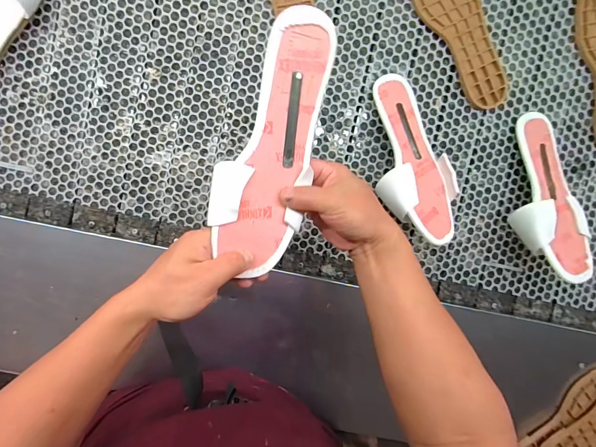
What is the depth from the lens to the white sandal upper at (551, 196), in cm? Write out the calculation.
Edge pixels: (520, 116), (583, 283)
Actual size parallel to the image plane ≈ 26.9 cm
Size in pixels = √((583 − 520)² + (283 − 116)²) = 178 px
Focal length ≈ 330 px
Depth = focal length × actual size / size in pixels = 330 × 26.9 / 178 = 49.9 cm
